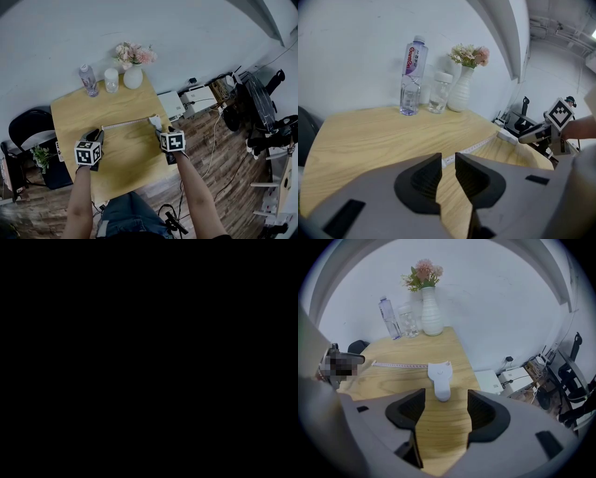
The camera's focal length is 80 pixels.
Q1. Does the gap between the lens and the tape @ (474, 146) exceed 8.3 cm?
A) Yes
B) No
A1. A

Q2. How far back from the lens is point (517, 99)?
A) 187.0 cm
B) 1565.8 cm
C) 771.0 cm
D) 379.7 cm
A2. A

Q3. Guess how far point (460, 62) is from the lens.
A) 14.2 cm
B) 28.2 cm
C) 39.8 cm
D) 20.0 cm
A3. B

